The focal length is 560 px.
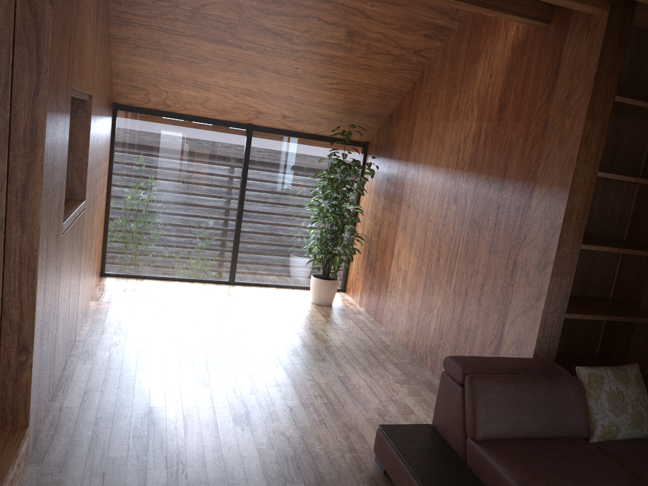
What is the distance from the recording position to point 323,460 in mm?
2680

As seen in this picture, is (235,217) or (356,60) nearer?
(356,60)

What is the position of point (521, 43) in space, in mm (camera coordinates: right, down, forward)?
(1112, -1196, 3319)

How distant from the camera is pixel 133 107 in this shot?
194 inches

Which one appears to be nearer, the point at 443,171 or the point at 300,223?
the point at 443,171

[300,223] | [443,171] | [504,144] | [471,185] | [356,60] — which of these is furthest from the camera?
[300,223]

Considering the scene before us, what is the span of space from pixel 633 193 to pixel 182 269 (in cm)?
383

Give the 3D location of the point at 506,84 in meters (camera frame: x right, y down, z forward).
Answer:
(1.06, -0.99, 3.43)

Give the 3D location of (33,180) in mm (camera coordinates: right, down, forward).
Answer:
(-1124, -246, 2106)

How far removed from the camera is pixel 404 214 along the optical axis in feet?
15.2

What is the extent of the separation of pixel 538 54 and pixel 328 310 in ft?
9.35

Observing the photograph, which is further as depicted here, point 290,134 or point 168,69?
point 290,134

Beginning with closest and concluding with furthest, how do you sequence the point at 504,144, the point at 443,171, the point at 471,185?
1. the point at 504,144
2. the point at 471,185
3. the point at 443,171

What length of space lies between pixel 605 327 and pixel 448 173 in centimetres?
145

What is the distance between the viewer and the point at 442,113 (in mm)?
4171

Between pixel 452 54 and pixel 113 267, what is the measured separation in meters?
3.48

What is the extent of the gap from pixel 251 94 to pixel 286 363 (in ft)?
7.72

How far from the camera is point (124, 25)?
398cm

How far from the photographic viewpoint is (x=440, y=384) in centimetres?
276

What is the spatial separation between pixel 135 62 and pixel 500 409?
365 cm

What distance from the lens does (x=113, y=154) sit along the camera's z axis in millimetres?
4937

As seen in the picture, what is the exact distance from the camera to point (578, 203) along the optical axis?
2852 mm

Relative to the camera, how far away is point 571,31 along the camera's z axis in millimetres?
2916
